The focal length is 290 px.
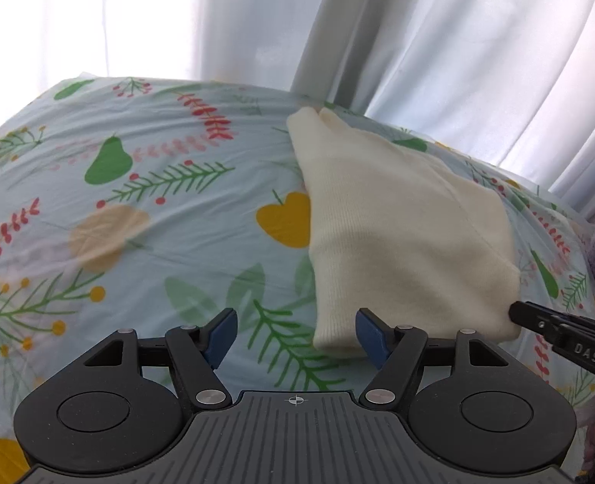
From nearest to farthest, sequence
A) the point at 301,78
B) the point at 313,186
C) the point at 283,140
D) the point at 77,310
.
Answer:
the point at 77,310 → the point at 313,186 → the point at 283,140 → the point at 301,78

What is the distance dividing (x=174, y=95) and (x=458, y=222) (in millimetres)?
404

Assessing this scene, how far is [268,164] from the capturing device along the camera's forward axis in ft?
1.008

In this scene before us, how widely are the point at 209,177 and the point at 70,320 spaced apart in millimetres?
188

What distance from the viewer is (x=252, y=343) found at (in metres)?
0.187

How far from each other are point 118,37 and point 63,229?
40.1 centimetres

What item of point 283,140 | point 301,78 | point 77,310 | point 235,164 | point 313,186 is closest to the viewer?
point 77,310

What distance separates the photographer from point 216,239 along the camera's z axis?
23.4 centimetres

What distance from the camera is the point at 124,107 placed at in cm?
32.5

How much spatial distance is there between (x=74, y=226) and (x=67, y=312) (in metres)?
0.089

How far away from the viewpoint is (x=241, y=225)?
0.817 feet

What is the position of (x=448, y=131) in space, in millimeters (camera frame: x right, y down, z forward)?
(304, -223, 494)

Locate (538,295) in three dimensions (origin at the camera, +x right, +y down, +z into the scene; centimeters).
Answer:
(32.3, 7.0, 27.9)

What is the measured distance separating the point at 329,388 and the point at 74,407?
0.540ft

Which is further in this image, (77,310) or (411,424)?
(77,310)

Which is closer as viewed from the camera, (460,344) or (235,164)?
(460,344)

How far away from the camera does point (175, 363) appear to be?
0.240 feet

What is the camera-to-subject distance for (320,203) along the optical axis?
0.774ft

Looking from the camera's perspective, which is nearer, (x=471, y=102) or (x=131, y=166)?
(x=131, y=166)

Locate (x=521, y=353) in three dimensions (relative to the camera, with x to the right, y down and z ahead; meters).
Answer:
(0.241, 0.118, 0.221)

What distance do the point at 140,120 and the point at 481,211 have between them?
0.435 meters

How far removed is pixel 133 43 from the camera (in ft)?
1.190

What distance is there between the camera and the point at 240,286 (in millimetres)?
213
